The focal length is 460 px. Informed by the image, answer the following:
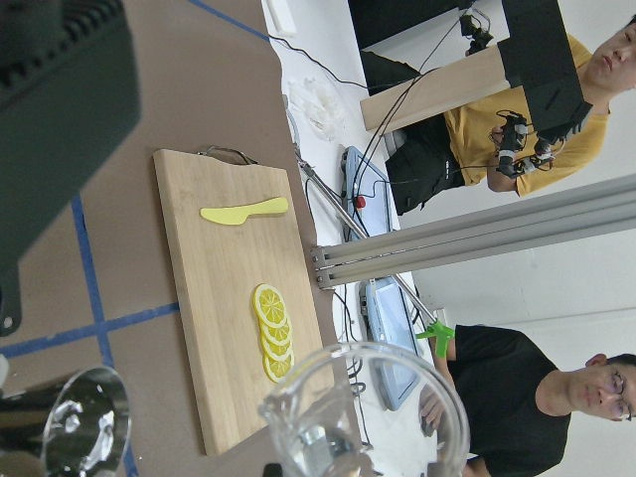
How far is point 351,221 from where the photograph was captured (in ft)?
3.41

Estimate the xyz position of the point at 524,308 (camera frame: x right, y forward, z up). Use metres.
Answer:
(1.068, 2.396, -0.373)

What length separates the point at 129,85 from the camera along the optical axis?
4.23 inches

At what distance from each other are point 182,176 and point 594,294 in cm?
230.8

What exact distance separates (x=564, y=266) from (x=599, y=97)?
1113 mm

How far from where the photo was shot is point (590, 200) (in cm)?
54.0

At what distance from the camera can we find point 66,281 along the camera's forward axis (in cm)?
39.6

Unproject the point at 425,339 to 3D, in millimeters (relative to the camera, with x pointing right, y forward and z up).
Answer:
(318, 1371, -306)

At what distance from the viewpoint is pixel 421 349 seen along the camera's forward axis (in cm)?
130.6

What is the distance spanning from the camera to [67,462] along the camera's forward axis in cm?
18.6

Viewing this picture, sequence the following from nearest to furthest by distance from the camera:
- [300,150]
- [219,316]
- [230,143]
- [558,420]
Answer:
[219,316] < [230,143] < [300,150] < [558,420]

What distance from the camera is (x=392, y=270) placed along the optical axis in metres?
0.67

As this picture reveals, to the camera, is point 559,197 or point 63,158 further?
point 559,197

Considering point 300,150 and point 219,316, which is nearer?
point 219,316

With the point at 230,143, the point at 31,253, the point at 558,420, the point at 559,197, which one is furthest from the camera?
the point at 558,420

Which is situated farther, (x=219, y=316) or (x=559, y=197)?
(x=559, y=197)

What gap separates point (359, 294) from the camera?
3.529ft

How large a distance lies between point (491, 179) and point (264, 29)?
1.10 meters

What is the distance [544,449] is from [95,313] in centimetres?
151.7

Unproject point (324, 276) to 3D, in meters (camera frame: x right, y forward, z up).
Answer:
(0.008, 0.722, -0.063)

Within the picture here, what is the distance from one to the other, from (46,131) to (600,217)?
1.937 feet

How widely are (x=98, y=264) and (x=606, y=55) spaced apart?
150.8cm

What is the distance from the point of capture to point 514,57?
1144 mm
